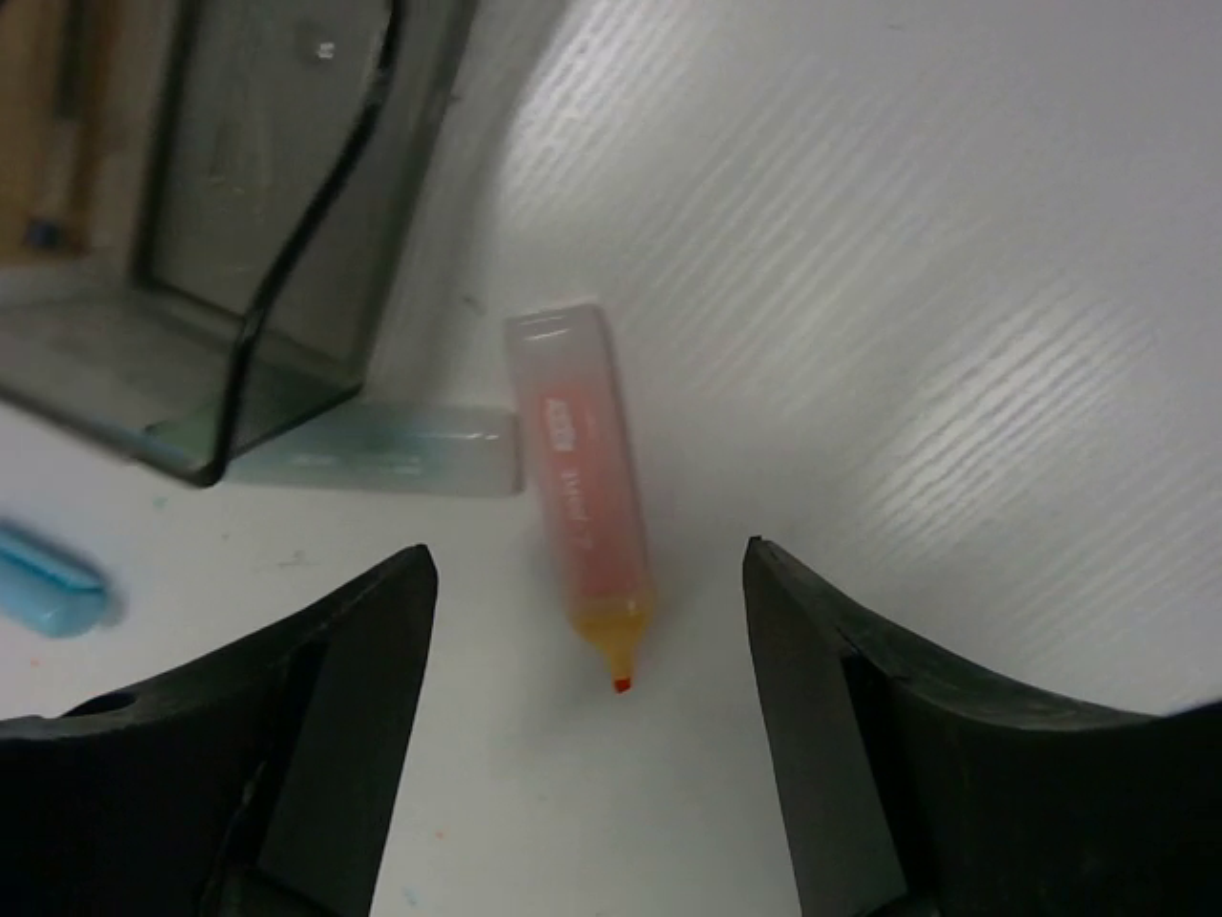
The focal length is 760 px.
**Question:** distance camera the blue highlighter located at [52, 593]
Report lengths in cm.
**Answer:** Its depth is about 21.6 cm.

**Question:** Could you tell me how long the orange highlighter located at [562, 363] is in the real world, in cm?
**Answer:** 10.3 cm end to end.

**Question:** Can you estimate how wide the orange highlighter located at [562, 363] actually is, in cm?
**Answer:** Around 2.5 cm, I'd say.

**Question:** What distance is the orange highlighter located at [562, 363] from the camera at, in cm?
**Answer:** The depth is 18.9 cm.

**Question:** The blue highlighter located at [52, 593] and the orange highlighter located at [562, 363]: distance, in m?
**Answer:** The distance is about 0.164 m.

